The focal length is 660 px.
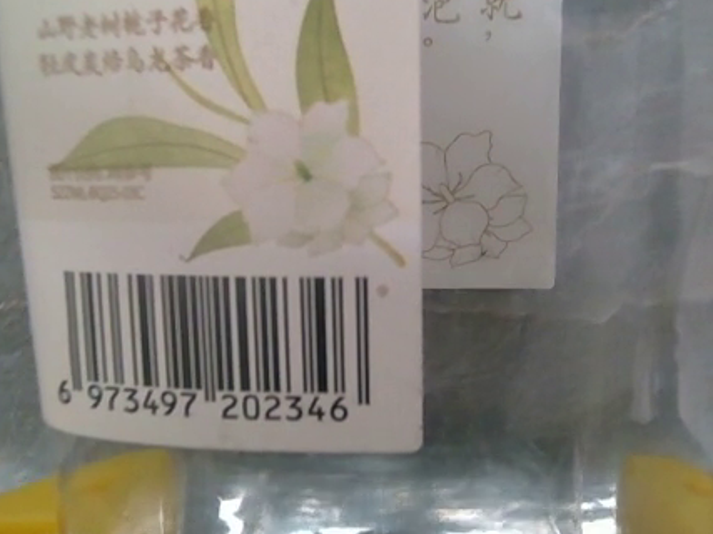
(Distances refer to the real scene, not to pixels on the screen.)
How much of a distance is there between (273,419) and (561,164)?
0.06 meters

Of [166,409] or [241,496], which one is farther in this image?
[241,496]

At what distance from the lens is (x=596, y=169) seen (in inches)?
3.90

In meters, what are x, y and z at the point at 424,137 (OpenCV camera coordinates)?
(0.011, -0.020, 0.101)

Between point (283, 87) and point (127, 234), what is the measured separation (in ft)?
0.07

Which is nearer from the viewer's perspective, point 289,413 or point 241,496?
point 289,413

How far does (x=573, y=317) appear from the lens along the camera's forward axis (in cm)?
10.4

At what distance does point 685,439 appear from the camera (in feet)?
0.35

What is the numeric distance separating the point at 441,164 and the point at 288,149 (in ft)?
0.15

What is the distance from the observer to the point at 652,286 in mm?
102

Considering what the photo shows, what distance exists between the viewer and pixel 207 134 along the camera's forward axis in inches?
2.34

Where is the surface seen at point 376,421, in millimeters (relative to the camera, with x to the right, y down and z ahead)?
(2, 15, 64)

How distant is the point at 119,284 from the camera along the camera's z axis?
63mm

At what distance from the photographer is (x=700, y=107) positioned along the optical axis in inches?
3.78

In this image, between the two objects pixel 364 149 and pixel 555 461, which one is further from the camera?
pixel 555 461

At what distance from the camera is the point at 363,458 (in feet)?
0.36

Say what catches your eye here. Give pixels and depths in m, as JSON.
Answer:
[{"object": "white-labelled bottle", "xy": [244, 142], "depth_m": 0.059}]
